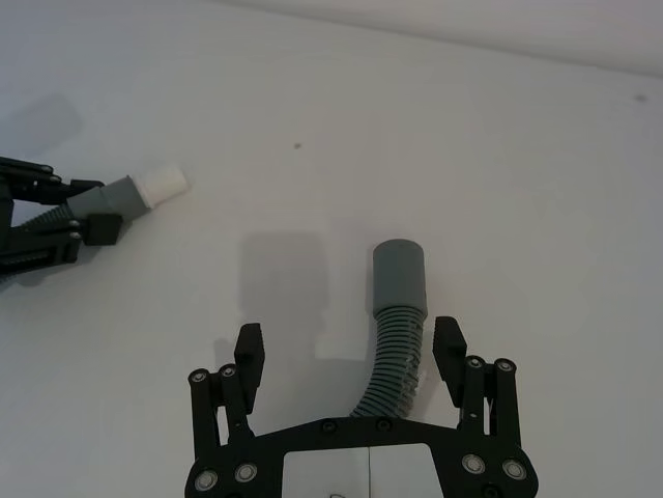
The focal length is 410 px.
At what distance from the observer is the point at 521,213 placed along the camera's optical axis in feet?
0.92

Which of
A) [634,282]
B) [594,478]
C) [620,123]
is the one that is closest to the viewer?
[594,478]

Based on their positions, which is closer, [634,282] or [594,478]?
[594,478]

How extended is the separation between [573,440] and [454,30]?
1.101ft

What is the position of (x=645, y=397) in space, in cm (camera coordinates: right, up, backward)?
(17.5, -8.4, -22.6)

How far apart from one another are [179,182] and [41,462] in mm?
179

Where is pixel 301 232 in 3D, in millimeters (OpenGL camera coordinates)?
(-21, 11, -268)

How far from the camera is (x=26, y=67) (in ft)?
1.12

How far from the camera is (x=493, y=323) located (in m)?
0.25

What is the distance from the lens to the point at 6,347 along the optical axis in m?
0.24

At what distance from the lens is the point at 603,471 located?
0.21m

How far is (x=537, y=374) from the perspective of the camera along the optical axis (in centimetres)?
23.4

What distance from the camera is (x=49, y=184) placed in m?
0.24

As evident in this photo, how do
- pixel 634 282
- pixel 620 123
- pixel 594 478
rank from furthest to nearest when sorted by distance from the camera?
pixel 620 123 → pixel 634 282 → pixel 594 478

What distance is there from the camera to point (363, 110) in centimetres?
31.6

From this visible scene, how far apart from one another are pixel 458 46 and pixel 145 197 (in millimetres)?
286

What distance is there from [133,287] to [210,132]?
0.13 m

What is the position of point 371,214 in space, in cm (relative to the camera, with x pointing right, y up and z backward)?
(2.6, 2.4, -27.6)

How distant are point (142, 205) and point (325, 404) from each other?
17.1 cm

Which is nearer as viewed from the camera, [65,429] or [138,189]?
[65,429]

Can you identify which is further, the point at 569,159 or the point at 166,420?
the point at 569,159

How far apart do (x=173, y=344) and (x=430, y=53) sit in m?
0.31

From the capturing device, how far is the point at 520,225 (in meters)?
0.28
